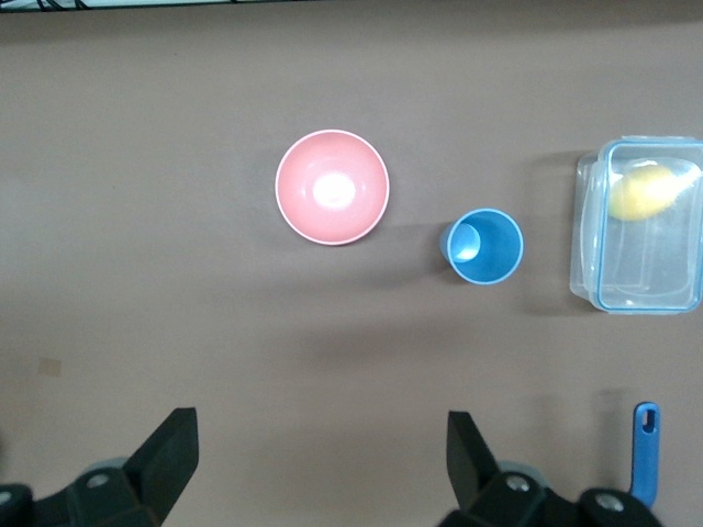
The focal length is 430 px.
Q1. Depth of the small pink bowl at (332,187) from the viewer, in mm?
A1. about 547 mm

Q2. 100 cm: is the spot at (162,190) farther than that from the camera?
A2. nope

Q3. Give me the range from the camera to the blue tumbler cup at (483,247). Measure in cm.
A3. about 55.3 cm

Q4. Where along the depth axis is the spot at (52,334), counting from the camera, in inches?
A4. about 22.5 in

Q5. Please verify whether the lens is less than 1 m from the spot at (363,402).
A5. yep

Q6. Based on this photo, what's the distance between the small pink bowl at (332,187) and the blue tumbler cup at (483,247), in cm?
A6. about 21.1 cm

